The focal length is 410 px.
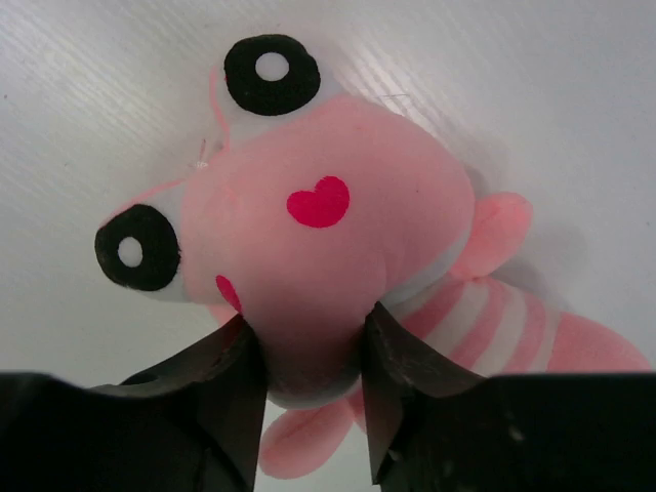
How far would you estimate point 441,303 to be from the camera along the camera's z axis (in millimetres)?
149

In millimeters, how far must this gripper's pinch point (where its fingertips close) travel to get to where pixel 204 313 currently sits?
68

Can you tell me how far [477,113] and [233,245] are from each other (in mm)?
110

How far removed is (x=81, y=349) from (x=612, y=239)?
0.256 m

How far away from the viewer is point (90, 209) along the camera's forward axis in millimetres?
168

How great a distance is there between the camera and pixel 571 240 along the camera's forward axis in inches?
7.18

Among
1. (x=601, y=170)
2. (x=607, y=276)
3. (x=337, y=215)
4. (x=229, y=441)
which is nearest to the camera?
(x=229, y=441)

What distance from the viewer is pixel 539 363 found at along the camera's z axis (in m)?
0.144

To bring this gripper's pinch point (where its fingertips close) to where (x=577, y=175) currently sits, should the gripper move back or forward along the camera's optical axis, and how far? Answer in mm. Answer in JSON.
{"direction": "forward", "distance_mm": 21}

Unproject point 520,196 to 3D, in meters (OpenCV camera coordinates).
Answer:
(0.075, -0.021, 0.158)

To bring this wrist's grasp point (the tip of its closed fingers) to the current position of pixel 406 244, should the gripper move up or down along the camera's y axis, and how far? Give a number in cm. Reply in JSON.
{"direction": "up", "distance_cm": 2.1}

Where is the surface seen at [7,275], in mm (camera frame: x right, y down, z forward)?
(-144, 12, 178)

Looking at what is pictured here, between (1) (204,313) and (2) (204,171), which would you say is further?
(1) (204,313)

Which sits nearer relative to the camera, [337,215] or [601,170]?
[337,215]

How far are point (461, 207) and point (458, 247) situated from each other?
0.013 meters

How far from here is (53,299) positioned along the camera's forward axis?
7.25 inches

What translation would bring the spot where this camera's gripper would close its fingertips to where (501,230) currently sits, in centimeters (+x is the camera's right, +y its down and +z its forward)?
(7.1, -2.7, 0.7)

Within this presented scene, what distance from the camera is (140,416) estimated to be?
46 millimetres

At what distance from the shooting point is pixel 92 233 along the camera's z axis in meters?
0.172

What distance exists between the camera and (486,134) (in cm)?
16.2

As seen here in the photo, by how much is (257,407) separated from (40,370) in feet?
0.505

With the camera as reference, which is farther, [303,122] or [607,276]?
[607,276]

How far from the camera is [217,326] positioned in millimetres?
193

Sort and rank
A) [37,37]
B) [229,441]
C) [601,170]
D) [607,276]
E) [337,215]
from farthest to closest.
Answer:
1. [607,276]
2. [601,170]
3. [37,37]
4. [337,215]
5. [229,441]

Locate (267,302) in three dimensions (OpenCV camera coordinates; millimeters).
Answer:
(-17, 15, 112)

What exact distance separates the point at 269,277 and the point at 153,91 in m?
0.092

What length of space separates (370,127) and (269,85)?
1.29 inches
